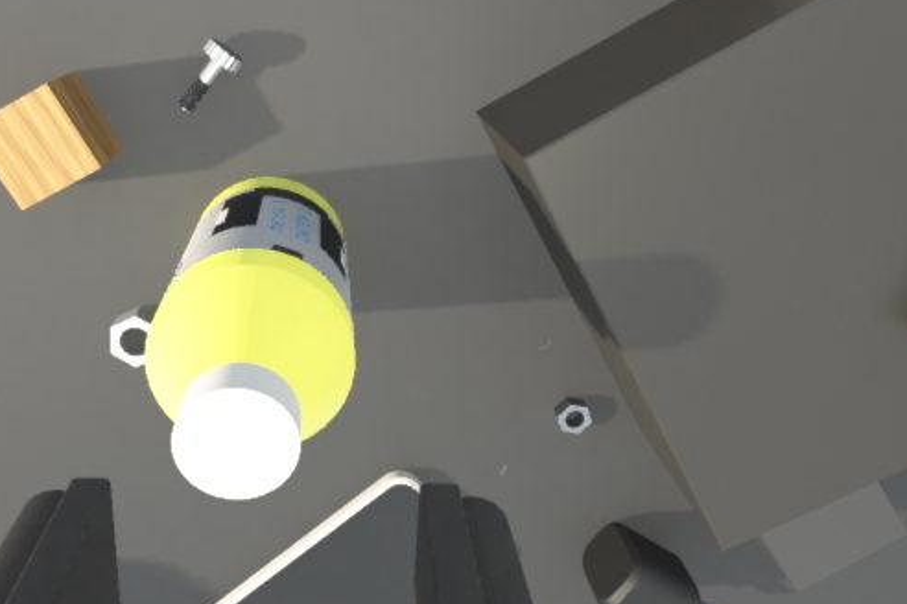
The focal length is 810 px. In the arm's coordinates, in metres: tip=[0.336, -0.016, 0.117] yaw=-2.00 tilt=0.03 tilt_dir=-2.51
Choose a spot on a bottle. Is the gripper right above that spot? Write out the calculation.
Bottle: pixel (253, 336)
Spot straight below the gripper: (290, 295)
Error right in the picture ~ -0.009 m
Error up in the picture ~ -0.005 m
Picture right, in the arm's axes = (cos(yaw), sin(yaw)) = (cos(-2.00), sin(-2.00)) = (-0.416, -0.909)
Picture up, in the arm's axes = (-sin(yaw), cos(yaw)) = (0.909, -0.416)
Move = error right * picture right + error up * picture up = -0.009 * (-0.416, -0.909) + (-0.005) * (0.909, -0.416) = (-0.001, 0.010) m
Target = tip + move = (0.336, -0.016) + (-0.001, 0.010) = (0.335, -0.006) m
Distance to move = sqrt((-0.001)**2 + 0.010**2) = 0.010 m
Lined up (within 0.02 m)? 0.010 < 0.02, so yes
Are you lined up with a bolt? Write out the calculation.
Bolt: pixel (211, 72)
Spot straight below the gripper: (290, 295)
Error right in the picture ~ -0.031 m
Error up in the picture ~ 0.048 m
Picture right, in the arm's axes = (cos(yaw), sin(yaw)) = (cos(-2.00), sin(-2.00)) = (-0.416, -0.909)
Picture up, in the arm's axes = (-sin(yaw), cos(yaw)) = (0.909, -0.416)
Move = error right * picture right + error up * picture up = -0.031 * (-0.416, -0.909) + 0.048 * (0.909, -0.416) = (0.057, 0.008) m
Target = tip + move = (0.336, -0.016) + (0.057, 0.008) = (0.393, -0.008) m
Distance to move = sqrt(0.057**2 + 0.008**2) = 0.058 m
Lined up (within 0.02 m)? 0.058 >= 0.02, so no
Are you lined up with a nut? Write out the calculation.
Nut: pixel (124, 343)
Spot straight below the gripper: (290, 295)
Error right in the picture ~ -0.070 m
Error up in the picture ~ -0.061 m
Picture right, in the arm's axes = (cos(yaw), sin(yaw)) = (cos(-2.00), sin(-2.00)) = (-0.416, -0.909)
Picture up, in the arm's axes = (-sin(yaw), cos(yaw)) = (0.909, -0.416)
Move = error right * picture right + error up * picture up = -0.070 * (-0.416, -0.909) + (-0.061) * (0.909, -0.416) = (-0.026, 0.089) m
Target = tip + move = (0.336, -0.016) + (-0.026, 0.089) = (0.310, 0.073) m
Distance to move = sqrt((-0.026)**2 + 0.089**2) = 0.093 m
Lined up (within 0.02 m)? 0.093 >= 0.02, so no
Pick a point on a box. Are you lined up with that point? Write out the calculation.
Box: pixel (758, 212)
Spot straight below the gripper: (290, 295)
Error right in the picture ~ 0.136 m
Error up in the picture ~ 0.017 m
Picture right, in the arm's axes = (cos(yaw), sin(yaw)) = (cos(-2.00), sin(-2.00)) = (-0.416, -0.909)
Picture up, in the arm's axes = (-sin(yaw), cos(yaw)) = (0.909, -0.416)
Move = error right * picture right + error up * picture up = 0.136 * (-0.416, -0.909) + 0.017 * (0.909, -0.416) = (-0.041, -0.131) m
Target = tip + move = (0.336, -0.016) + (-0.041, -0.131) = (0.295, -0.147) m
Distance to move = sqrt((-0.041)**2 + (-0.131)**2) = 0.137 m
Lined up (within 0.02 m)? 0.137 >= 0.02, so no
